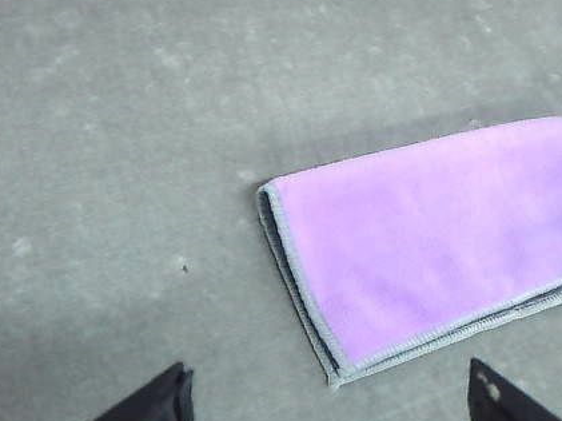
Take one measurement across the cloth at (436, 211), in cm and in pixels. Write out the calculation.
True span: about 12.3 cm
Opposite edges: (412, 145), (480, 330)
Apparent span = sqrt((480 - 412)^2 + (330 - 145)^2) = 197 px
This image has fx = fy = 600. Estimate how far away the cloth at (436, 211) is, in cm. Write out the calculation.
Distance from the camera = focal length * true span / apparent span = 600 * 12.3 / 197 = 37.5 cm
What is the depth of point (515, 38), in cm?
48.6
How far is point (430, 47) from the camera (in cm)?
45.3
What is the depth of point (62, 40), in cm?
36.4
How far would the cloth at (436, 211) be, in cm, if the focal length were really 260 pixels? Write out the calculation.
Distance from the camera = focal length * true span / apparent span = 260 * 12.3 / 197 = 16.2 cm
